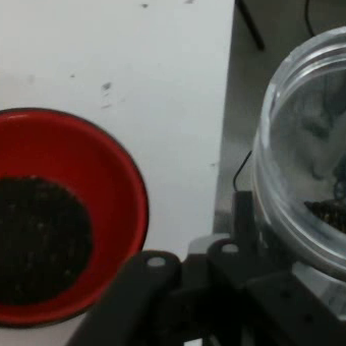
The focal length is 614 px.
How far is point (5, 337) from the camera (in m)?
0.427
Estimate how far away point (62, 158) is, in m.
0.468
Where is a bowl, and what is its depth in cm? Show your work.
Location: (126, 182)
Edges: (35, 109), (35, 325)
Span in pixels = 325 − 109 = 216 px
Actual span ≈ 15.1 cm
Depth = focal length × actual span / span in pixels = 614 × 15.1 / 216 = 42.9 cm
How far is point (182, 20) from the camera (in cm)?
59.2
